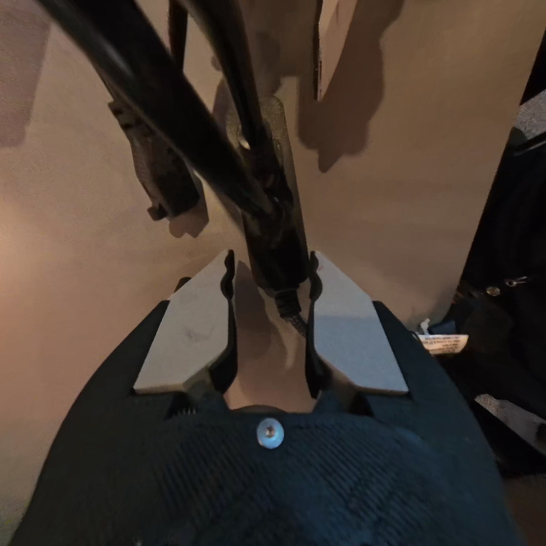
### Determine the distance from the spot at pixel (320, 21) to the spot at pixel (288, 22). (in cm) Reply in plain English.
From the spot at pixel (320, 21) to the spot at pixel (288, 22) it is 10 centimeters.

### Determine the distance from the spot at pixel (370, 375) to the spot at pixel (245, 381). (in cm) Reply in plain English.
From the spot at pixel (370, 375) to the spot at pixel (245, 381) it is 13 centimeters.

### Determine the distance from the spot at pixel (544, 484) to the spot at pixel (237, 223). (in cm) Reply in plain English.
From the spot at pixel (544, 484) to the spot at pixel (237, 223) it is 44 centimeters.

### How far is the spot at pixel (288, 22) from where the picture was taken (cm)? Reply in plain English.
The spot at pixel (288, 22) appears at a camera distance of 16 centimeters.

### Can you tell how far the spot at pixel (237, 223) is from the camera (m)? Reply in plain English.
The distance from the camera to the spot at pixel (237, 223) is 0.17 meters.

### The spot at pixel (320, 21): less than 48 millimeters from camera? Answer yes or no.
No.

